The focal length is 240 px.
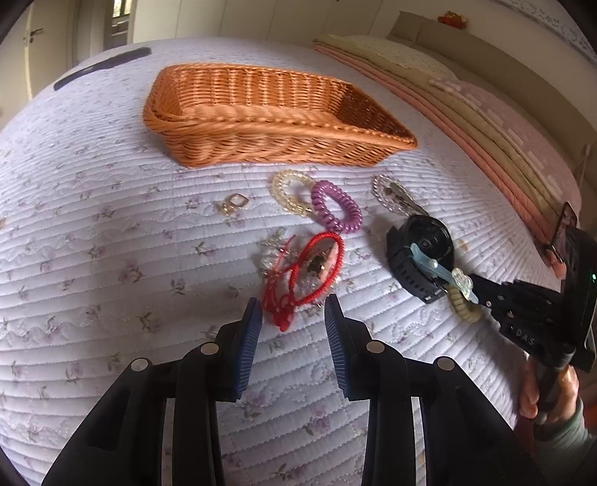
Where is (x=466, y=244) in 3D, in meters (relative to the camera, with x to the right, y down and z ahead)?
(0.218, 0.002, 0.253)

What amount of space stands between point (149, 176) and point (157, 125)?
6.2 cm

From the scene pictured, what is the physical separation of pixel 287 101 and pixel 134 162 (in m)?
0.230

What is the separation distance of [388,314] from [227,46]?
99.2 cm

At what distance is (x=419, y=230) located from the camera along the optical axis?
0.629ft

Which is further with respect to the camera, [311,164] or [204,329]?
[311,164]

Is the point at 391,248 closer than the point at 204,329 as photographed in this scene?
No

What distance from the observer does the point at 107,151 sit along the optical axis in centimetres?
17.7

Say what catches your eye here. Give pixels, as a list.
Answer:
- red cord bracelet (306, 274)

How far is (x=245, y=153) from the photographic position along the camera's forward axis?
0.657 ft

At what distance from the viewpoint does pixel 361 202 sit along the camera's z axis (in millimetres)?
232

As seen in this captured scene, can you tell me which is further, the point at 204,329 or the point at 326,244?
the point at 326,244

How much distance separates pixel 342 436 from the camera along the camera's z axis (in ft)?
0.327

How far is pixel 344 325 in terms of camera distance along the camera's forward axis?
0.092 metres

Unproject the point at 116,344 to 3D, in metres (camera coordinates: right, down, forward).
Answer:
(-0.102, 0.057, 0.095)

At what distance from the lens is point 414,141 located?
0.240 m

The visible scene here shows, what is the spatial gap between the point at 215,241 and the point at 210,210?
3.0 cm

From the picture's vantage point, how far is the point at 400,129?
257 mm
